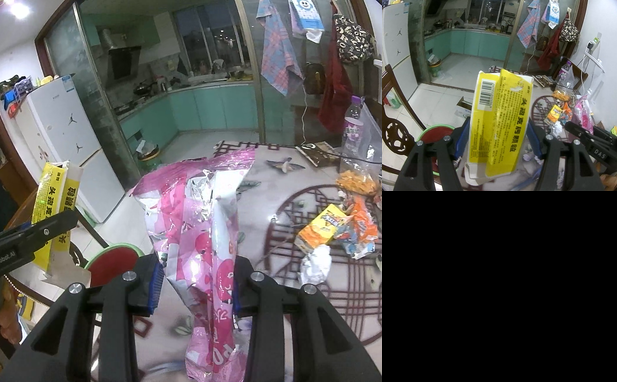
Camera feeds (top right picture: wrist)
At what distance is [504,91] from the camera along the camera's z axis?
0.300 feet

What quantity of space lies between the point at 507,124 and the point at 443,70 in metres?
2.142

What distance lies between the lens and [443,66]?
6.409 ft

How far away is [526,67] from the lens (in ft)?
3.995

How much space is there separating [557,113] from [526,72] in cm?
89.3

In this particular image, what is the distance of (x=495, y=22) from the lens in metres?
2.358

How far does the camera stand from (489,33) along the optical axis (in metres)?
2.110

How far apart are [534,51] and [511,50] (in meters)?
0.280

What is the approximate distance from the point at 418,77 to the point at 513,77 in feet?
6.519

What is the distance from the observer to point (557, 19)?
2.216ft

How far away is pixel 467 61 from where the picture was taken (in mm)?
2265

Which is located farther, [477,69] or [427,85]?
[477,69]

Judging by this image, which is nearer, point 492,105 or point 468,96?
point 492,105

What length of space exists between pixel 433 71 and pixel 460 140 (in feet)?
6.340

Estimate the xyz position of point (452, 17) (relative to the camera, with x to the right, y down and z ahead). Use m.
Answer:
(-1.425, -2.349, 2.090)

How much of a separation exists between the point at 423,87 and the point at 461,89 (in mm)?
729

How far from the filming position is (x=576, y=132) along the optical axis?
4.73 inches

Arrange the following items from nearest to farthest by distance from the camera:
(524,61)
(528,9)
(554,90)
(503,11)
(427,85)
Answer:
(554,90), (528,9), (524,61), (427,85), (503,11)

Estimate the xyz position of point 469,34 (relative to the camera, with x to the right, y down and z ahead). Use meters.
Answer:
(-0.776, -1.537, 2.123)

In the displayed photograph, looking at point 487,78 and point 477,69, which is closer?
point 487,78

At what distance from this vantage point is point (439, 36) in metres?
1.572

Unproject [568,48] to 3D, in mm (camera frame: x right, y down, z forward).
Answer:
(872, -580, 929)

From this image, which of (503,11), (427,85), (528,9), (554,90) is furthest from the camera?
(503,11)
